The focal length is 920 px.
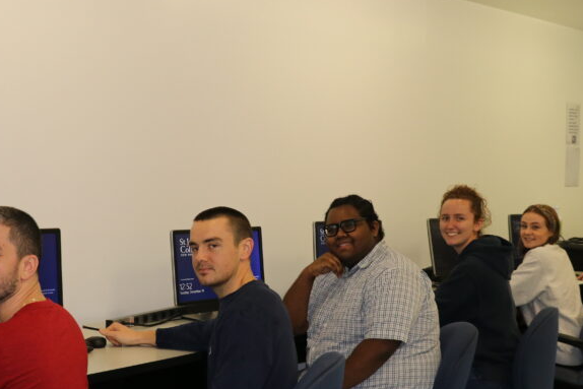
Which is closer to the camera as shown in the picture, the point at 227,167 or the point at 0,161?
the point at 0,161

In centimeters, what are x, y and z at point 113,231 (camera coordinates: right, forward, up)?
(-79, 406, -16)

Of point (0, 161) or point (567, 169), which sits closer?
point (0, 161)

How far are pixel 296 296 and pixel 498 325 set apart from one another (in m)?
0.83

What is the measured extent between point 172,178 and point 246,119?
0.60 metres

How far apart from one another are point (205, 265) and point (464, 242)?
5.42 ft

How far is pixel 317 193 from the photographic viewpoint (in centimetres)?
517

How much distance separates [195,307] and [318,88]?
1.61 metres

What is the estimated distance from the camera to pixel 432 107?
19.8 feet

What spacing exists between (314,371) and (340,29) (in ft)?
10.2

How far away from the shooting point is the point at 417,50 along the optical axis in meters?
5.88

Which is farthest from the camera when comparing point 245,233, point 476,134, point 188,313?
point 476,134

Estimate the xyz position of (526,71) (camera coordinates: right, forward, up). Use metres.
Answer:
(1.74, 6.96, 0.91)

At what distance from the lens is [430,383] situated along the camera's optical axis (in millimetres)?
3210

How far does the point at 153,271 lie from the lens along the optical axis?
427cm

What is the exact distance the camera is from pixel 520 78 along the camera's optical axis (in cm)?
689

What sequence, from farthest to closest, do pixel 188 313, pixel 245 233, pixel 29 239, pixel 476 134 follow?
pixel 476 134 → pixel 188 313 → pixel 245 233 → pixel 29 239

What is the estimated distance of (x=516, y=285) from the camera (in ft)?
15.0

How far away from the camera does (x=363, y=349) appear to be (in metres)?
3.14

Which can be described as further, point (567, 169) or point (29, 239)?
point (567, 169)

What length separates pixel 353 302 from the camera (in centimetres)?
330

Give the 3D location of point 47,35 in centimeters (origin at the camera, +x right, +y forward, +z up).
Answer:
(-100, 379, 65)

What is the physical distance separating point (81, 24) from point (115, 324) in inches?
51.0
